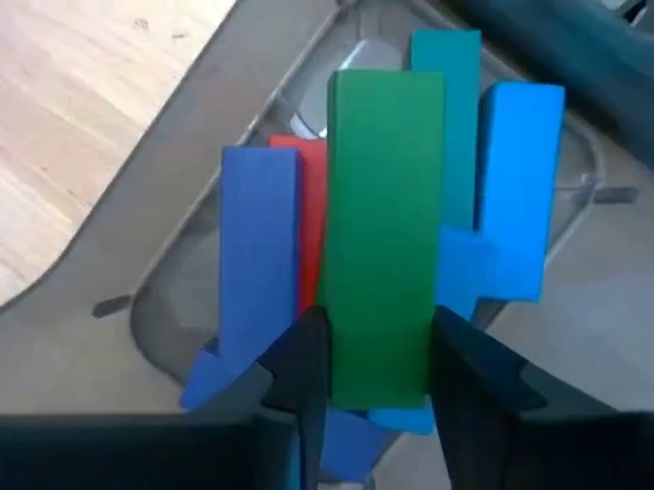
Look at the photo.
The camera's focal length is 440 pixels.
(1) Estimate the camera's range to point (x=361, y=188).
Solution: 9.0 cm
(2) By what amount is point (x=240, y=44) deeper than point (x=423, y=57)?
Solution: 2.6 cm
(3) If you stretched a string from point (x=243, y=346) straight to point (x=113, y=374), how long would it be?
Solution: 8.2 cm
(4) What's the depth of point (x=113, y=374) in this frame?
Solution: 18.3 cm
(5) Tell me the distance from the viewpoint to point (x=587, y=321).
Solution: 16.9 cm
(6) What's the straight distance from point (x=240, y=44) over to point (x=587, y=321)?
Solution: 17.3 cm
